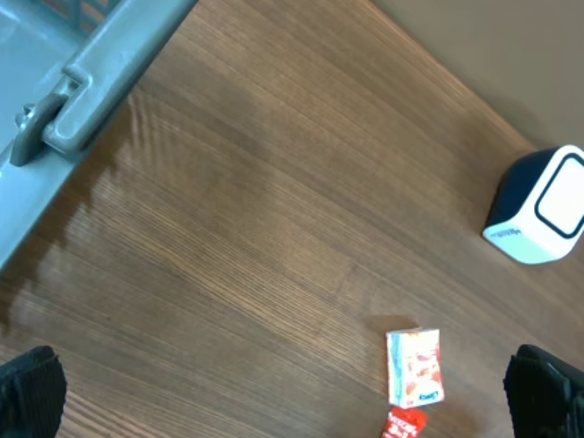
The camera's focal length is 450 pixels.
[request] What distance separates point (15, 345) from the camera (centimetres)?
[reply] Looks like 34.1 centimetres.
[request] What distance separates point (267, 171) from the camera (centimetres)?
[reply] Looks like 44.1 centimetres.
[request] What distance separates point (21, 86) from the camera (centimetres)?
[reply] Looks like 36.5 centimetres.
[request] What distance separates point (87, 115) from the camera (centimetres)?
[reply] Looks like 19.2 centimetres.
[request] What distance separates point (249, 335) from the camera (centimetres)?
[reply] Looks like 41.3 centimetres.
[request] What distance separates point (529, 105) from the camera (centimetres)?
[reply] Looks like 54.5 centimetres.
